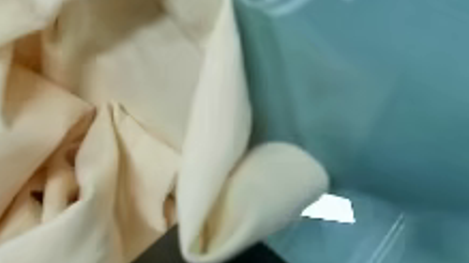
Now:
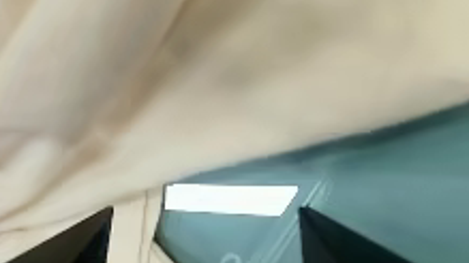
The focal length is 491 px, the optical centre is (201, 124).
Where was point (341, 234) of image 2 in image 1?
on the gripper
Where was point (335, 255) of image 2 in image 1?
on the gripper
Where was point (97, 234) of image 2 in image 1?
on the gripper
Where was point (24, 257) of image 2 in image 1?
on the gripper
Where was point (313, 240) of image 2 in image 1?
on the gripper
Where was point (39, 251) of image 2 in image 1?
on the gripper
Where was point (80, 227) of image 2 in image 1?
on the gripper
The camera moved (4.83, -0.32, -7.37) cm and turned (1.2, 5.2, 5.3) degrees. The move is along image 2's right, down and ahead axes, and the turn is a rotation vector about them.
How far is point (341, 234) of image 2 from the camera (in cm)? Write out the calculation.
Same point in image 1: it moves with the camera, so can't triangulate
Depth by eye ≈ 16.4 cm
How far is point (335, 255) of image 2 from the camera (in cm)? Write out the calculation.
Same point in image 1: it moves with the camera, so can't triangulate
Depth by eye ≈ 15.7 cm
